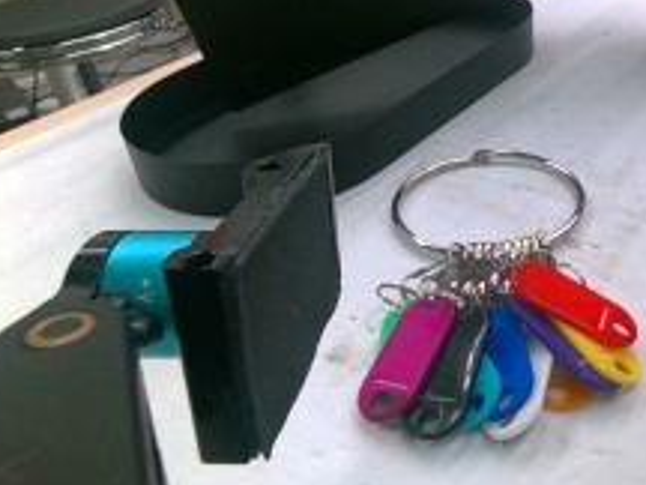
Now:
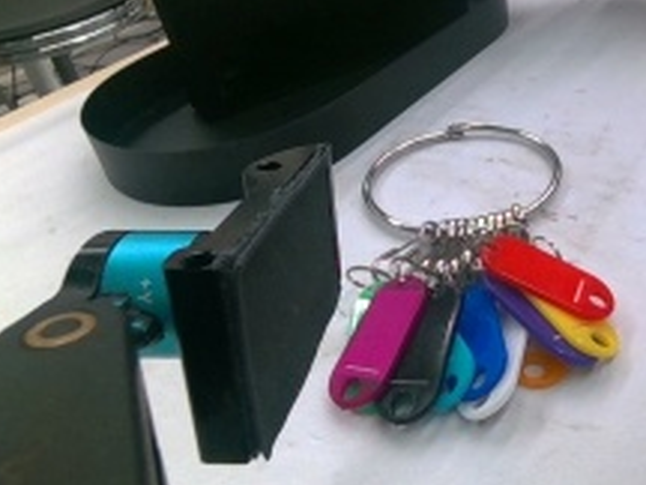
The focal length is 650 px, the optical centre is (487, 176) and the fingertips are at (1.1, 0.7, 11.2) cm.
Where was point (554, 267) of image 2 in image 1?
[580, 294]
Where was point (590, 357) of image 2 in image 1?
[613, 384]
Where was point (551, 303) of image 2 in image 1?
[577, 329]
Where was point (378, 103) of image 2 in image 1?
[404, 125]
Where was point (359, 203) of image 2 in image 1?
[387, 222]
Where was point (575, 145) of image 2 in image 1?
[599, 175]
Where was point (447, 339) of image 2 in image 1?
[474, 359]
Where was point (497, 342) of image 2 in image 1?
[524, 364]
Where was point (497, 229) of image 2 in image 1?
[523, 254]
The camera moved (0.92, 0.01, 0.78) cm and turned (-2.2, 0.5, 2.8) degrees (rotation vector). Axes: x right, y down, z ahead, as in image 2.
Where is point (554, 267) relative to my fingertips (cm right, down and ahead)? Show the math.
In image 1: (580, 294)
Lens distortion: small
Without the rotation = (580, 294) rotated by (2.2, -0.5, -2.8) degrees = (579, 264)
Shift in x = 579 − 554 = 25 px
Pixels from centre = 579 − 487 = 92 px
Depth = (focal length × move right − pixels from centre × move ahead) ÷ shift = (650 × 0.92 − 92 × 0.78) ÷ 25 = (598 − 71.76) ÷ 25 = 526.24 ÷ 25 = 21.0 cm
Right of the camera = (x − centre x) × depth ÷ focal length = (554 − 487) × 21.0 ÷ 650 = 2.2 cm
Down from the camera = (y − centre y) × depth ÷ focal length = (267 − 176) × 21.0 ÷ 650 = 2.9 cm
From the fingertips = (right, down, depth) − fingertips = (2.2, 2.9, 21.0) − (1.1, 0.7, 11.2) = (1.1, 2.2, 9.8) cm
Would closing now pinch that exact spot? no
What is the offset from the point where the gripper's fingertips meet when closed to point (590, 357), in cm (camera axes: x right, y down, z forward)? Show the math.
In image 1: (613, 384)
Lens distortion: small
Without the rotation = (613, 384) rotated by (2.2, -0.5, -2.8) degrees = (615, 350)
Shift in x = 615 − 590 = 25 px
Pixels from centre = 615 − 487 = 128 px
Depth = (focal length × move right − pixels from centre × move ahead) ÷ shift = (650 × 0.92 − 128 × 0.78) ÷ 25 = (598 − 99.84) ÷ 25 = 498.16 ÷ 25 = 19.9 cm
Right of the camera = (x − centre x) × depth ÷ focal length = (590 − 487) × 19.9 ÷ 650 = 3.2 cm
Down from the camera = (y − centre y) × depth ÷ focal length = (357 − 176) × 19.9 ÷ 650 = 5.5 cm
From the fingertips = (right, down, depth) − fingertips = (3.2, 5.5, 19.9) − (1.1, 0.7, 11.2) = (2.1, 4.8, 8.7) cm
Would closing now pinch that exact spot? no
